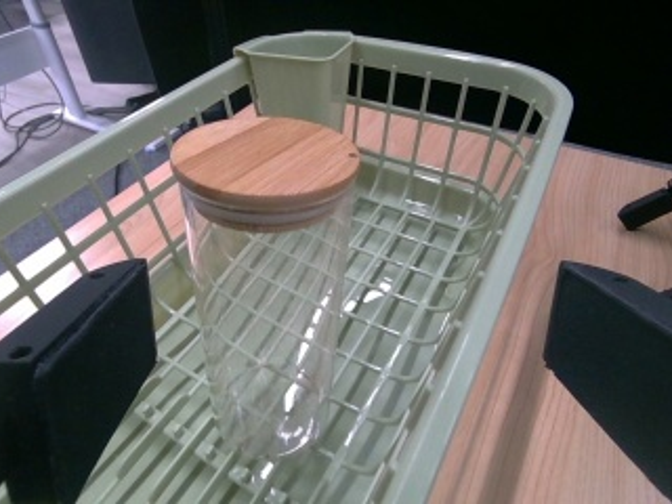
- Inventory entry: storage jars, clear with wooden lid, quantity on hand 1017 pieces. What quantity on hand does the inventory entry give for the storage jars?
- The entry gives 1017 pieces on hand.
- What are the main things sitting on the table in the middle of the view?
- A pale green basket and a clear jar with a wooden lid
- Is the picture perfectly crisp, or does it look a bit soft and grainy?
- It looks a bit soft and grainy.
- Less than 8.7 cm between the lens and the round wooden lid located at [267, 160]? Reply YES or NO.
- NO
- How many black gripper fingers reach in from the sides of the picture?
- Two black gripper fingers are visible.
